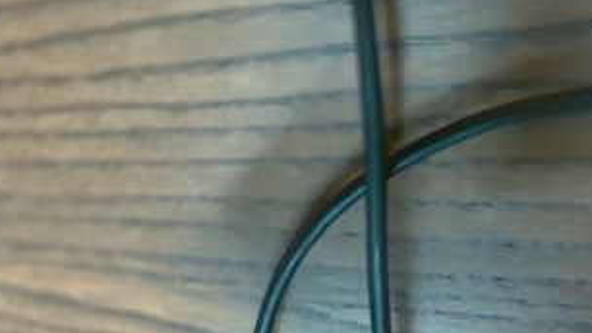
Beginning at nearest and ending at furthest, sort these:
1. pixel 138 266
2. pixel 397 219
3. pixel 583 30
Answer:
pixel 583 30 < pixel 397 219 < pixel 138 266

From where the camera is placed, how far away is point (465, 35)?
12.6 centimetres

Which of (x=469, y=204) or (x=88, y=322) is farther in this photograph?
(x=88, y=322)

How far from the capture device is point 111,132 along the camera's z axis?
0.154 metres

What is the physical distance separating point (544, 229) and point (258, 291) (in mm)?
67

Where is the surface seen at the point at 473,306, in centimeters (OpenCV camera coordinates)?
(3.9, 3.1, 14.0)

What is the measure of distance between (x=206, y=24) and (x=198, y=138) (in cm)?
2.7

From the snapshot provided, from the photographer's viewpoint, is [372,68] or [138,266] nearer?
[372,68]

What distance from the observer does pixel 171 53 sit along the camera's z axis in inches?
5.68

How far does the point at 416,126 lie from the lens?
0.437 ft

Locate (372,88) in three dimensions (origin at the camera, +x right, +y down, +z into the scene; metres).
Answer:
(0.016, -0.016, 0.130)

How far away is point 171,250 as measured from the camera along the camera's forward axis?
0.521 feet

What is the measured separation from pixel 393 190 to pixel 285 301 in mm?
39

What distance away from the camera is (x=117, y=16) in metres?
0.146

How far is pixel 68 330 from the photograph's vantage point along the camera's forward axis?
175 millimetres

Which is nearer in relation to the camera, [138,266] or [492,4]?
[492,4]

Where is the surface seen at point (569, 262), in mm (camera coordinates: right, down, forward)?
(57, 20, 132)

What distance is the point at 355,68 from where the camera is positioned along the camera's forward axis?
0.438 ft

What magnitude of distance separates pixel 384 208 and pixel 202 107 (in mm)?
48

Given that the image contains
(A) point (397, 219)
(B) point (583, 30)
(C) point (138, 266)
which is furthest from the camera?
(C) point (138, 266)

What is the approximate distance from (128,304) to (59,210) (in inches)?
1.24

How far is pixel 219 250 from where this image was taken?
6.09 inches

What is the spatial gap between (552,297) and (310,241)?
5.3 centimetres
